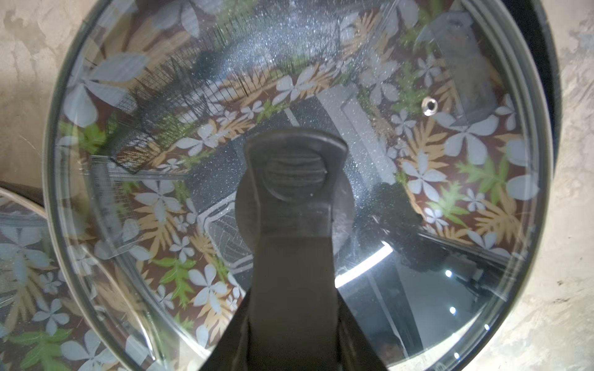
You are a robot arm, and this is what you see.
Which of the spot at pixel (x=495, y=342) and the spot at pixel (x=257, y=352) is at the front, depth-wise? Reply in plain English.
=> The spot at pixel (x=257, y=352), by the look of it.
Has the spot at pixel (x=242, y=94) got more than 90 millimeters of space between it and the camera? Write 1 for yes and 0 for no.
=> 1
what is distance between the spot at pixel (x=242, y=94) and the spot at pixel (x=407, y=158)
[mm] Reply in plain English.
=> Estimated: 183 millimeters.
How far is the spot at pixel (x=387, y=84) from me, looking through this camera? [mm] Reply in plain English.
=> It's roughly 209 millimeters from the lens.
